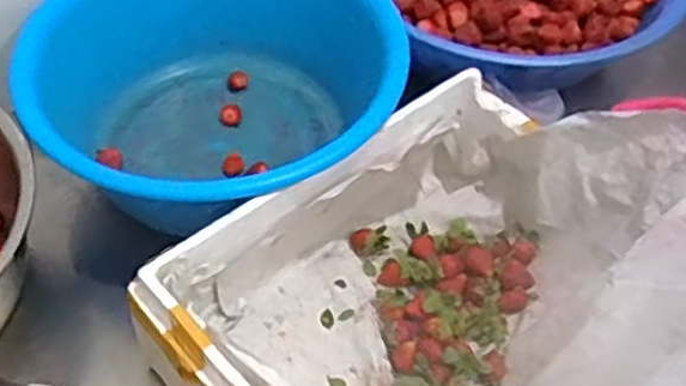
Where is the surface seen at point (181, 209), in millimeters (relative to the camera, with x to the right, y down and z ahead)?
(-158, 16, 741)

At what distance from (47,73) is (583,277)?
591 millimetres

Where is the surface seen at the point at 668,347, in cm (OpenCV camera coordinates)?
(26.1, 12.7, 65.6)

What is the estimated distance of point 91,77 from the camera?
2.848 feet

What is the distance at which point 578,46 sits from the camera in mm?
945

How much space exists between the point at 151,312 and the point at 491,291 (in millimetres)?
327

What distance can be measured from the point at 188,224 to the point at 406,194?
241mm

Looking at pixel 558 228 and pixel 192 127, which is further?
pixel 192 127

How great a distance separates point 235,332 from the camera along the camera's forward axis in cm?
72.6

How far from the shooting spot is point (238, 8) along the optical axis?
940mm

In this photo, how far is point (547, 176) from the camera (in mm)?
766

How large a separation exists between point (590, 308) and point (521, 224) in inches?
6.99

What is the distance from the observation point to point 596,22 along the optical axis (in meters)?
0.959

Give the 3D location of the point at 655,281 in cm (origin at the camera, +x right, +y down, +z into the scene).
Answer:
(25.6, 7.6, 67.8)

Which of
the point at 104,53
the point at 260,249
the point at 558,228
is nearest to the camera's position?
the point at 260,249

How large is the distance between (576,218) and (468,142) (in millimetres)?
134

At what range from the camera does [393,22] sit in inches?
33.44

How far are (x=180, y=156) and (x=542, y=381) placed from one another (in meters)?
0.476

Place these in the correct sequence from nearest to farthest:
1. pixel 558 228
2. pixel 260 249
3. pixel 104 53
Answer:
pixel 260 249
pixel 558 228
pixel 104 53

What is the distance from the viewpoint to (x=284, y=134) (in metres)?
0.924

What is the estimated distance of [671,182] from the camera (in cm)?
71.7

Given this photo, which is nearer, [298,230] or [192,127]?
[298,230]

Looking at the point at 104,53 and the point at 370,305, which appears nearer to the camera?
the point at 370,305
